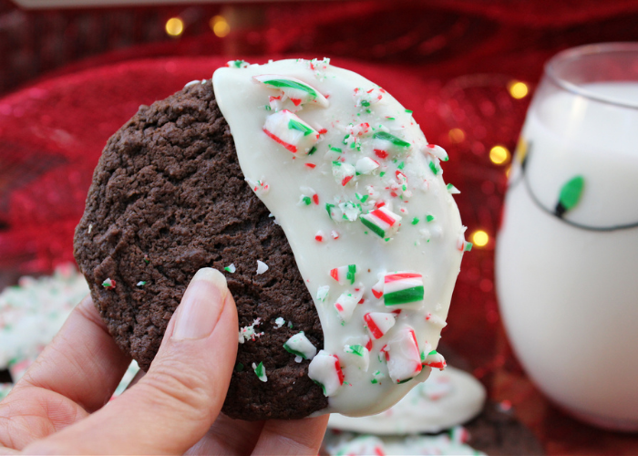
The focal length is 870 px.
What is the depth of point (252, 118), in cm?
19.5
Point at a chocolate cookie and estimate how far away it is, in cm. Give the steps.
Position in the image: (187, 232)
Edges: (124, 125), (291, 418)
Size in the image = sqrt((291 - 124)^2 + (418 - 125)^2) = 337 px
Real size ≈ 7.7 cm
Depth = focal length * real size / size in the image = 870 * 7.7 / 337 = 19.9 cm
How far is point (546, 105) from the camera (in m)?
0.274
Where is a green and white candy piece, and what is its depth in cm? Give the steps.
Position in the image: (294, 89)
Edges: (253, 76), (329, 104)
Size in the image = sqrt((329 - 253)^2 + (104 - 76)^2) = 81 px
Real size ≈ 1.8 cm
Depth = focal length * real size / size in the image = 870 * 1.8 / 81 = 19.3 cm
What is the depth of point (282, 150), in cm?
19.3
